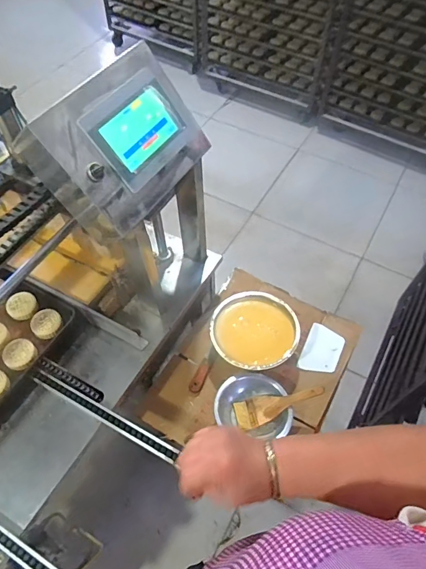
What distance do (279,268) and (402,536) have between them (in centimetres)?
186.8

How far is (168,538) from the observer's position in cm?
127.6

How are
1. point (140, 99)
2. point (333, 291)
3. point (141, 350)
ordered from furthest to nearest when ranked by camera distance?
point (333, 291) → point (141, 350) → point (140, 99)

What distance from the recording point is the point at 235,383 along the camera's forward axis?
0.982m

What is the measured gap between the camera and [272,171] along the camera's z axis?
2820 mm

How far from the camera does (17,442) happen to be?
2.764ft

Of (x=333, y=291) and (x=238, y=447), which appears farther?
(x=333, y=291)

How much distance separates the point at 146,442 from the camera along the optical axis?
819 mm

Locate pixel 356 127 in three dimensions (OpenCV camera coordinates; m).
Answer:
(0.893, -0.964, 2.617)

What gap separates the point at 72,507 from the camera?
1.222 metres

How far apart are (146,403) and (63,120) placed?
26.10 inches

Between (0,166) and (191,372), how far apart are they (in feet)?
2.185

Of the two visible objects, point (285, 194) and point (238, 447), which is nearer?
point (238, 447)

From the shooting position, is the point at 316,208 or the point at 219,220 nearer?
the point at 219,220

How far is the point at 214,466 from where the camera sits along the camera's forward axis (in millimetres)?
413

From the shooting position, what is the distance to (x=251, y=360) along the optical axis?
1.063 metres

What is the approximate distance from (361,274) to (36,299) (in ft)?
5.463

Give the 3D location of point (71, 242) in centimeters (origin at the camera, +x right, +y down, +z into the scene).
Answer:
(-37.2, -10.5, 106.6)

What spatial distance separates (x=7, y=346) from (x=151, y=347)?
1.092 ft

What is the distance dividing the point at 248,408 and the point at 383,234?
141.3cm

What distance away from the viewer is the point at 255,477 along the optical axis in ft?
1.389

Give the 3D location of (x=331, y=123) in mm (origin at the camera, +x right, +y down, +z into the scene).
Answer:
(751, -1009, 2676)

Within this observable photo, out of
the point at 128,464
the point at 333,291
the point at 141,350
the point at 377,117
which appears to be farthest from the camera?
the point at 377,117
